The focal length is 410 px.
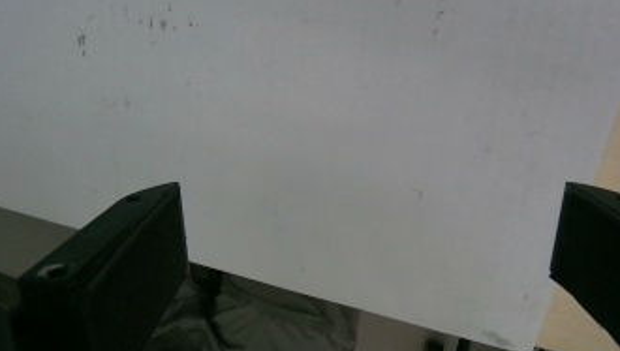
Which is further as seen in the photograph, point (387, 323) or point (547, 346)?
point (387, 323)

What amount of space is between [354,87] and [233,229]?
146 millimetres

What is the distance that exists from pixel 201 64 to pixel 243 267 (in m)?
0.160

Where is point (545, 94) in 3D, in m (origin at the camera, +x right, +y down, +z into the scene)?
(0.145, -0.050, 0.243)

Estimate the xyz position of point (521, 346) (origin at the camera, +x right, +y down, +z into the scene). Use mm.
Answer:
(150, 122, 281)

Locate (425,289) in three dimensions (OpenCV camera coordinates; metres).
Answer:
(0.084, 0.083, 0.293)

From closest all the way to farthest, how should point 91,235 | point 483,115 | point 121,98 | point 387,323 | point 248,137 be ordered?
point 91,235
point 483,115
point 248,137
point 121,98
point 387,323

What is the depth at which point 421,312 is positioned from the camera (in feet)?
0.974

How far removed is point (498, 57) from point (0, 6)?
38.5 cm

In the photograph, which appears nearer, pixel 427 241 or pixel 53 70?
pixel 427 241

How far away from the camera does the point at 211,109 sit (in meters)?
0.309

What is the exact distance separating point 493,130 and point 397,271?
4.69 inches

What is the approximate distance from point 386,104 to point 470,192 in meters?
0.082

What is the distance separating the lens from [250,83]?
0.296m

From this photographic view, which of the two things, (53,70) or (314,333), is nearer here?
(53,70)

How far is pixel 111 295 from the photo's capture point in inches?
2.65

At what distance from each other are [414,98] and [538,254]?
13.3 centimetres

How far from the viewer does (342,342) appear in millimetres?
510

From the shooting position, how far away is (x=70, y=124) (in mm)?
350

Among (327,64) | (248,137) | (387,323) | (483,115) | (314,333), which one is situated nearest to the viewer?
(483,115)

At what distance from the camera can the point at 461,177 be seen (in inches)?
10.56

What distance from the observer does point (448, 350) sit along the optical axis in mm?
988

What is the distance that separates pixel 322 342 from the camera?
485 mm
